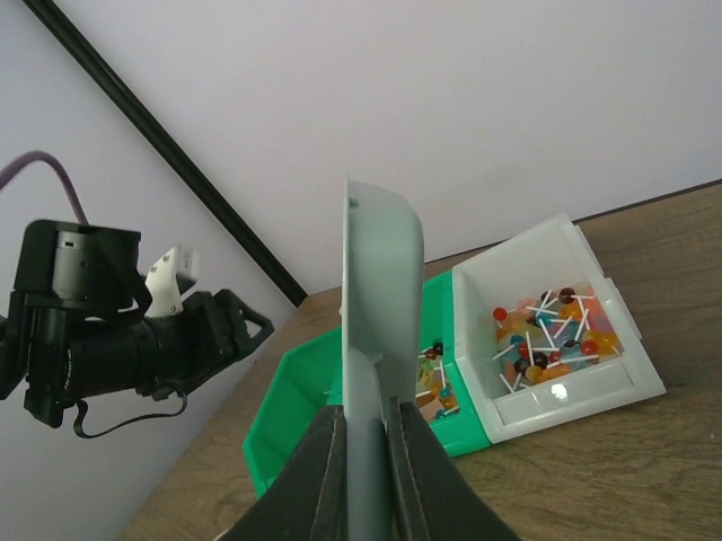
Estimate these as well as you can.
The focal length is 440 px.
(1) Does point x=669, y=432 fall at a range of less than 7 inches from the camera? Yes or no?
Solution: No.
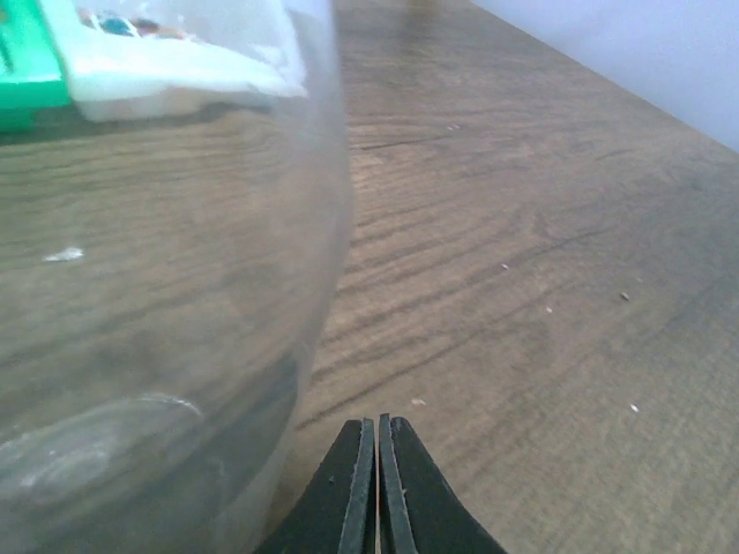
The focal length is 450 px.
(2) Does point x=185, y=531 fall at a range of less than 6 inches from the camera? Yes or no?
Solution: Yes.
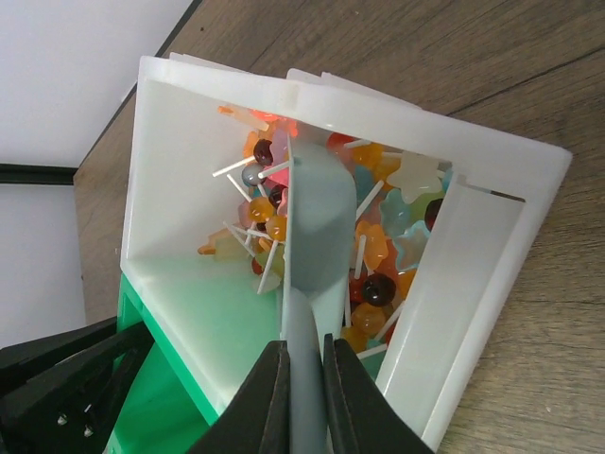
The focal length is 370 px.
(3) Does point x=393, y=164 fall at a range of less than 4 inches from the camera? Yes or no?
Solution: No.
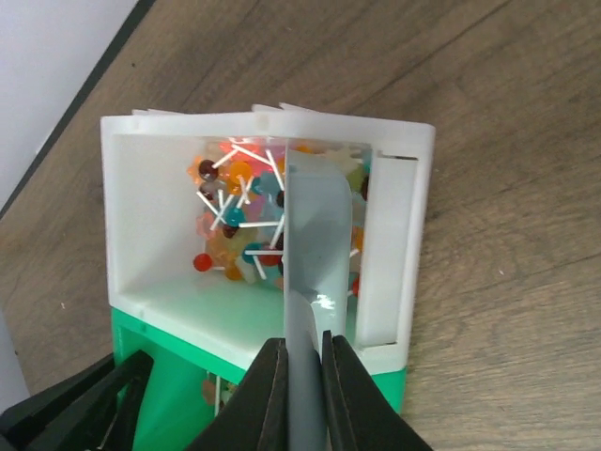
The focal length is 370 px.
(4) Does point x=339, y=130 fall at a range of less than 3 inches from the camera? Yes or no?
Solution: No.
